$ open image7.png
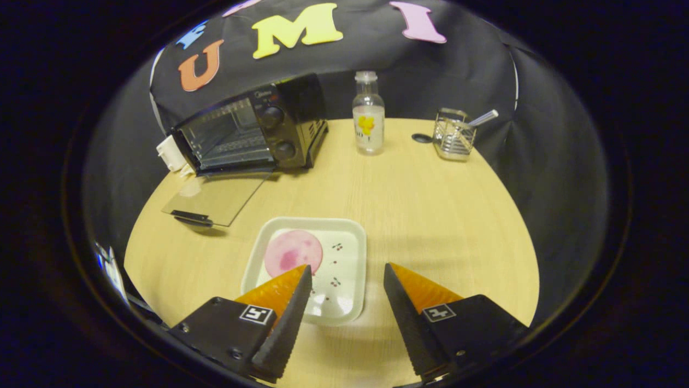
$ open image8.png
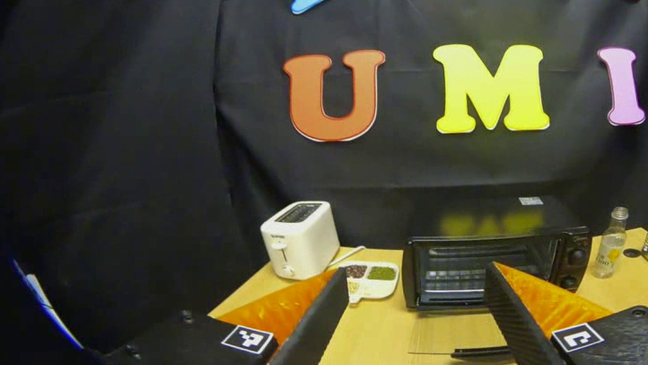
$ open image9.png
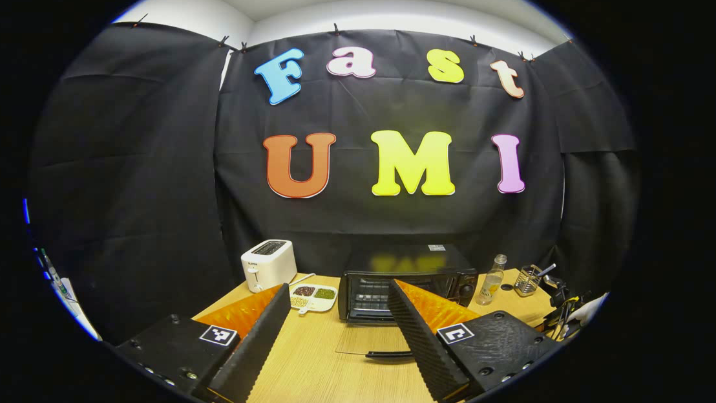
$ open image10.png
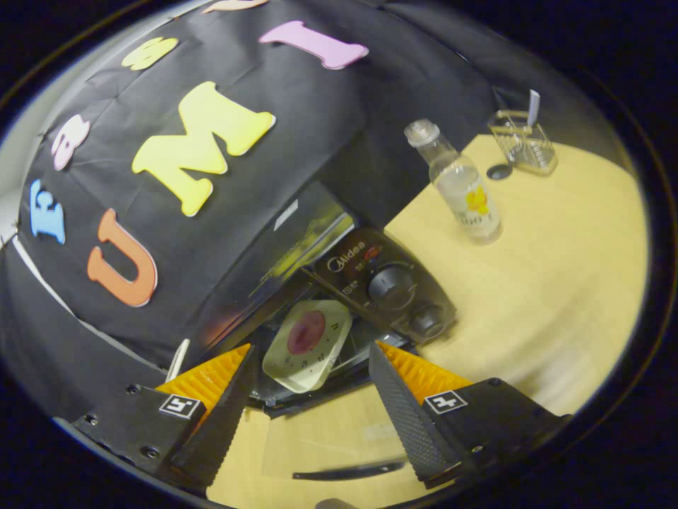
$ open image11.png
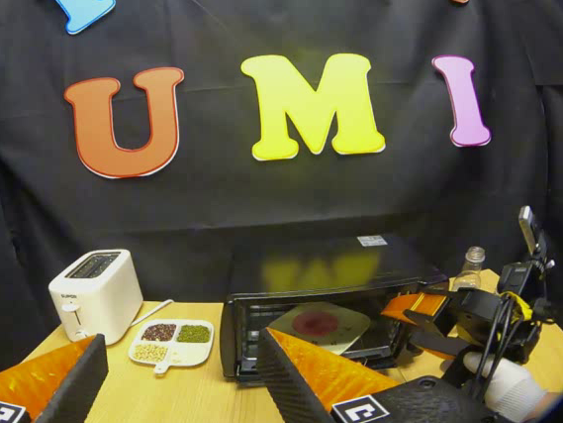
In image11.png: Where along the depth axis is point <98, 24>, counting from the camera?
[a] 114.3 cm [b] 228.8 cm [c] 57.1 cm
c
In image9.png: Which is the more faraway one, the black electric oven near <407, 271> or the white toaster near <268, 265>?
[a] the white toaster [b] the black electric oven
a
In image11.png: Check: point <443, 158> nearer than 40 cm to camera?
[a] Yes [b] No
b
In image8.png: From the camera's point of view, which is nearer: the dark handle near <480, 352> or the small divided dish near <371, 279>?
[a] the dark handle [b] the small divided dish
a
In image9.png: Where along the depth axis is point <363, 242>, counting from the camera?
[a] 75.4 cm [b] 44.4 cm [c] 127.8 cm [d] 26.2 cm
a
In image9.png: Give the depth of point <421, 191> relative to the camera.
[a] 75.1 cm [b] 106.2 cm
a
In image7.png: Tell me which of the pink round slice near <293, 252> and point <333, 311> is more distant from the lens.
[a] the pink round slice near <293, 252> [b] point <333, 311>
a
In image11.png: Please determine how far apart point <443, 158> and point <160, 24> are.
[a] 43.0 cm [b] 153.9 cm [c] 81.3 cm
c
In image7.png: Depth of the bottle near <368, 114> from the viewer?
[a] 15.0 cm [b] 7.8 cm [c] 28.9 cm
c
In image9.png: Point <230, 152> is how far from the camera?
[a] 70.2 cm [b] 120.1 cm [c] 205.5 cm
a
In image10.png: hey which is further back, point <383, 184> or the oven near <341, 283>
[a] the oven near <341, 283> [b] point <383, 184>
b
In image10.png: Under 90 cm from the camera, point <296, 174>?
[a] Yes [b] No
a
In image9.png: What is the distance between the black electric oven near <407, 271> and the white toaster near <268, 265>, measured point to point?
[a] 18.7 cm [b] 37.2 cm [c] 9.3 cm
b
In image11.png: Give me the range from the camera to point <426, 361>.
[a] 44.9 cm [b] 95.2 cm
a
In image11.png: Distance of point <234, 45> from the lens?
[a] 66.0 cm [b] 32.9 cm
a
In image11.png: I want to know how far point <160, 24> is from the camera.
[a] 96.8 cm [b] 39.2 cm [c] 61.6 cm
c
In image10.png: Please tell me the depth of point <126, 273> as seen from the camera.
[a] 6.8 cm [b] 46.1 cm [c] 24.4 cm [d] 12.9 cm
b
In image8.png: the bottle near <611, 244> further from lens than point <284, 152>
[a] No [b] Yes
a
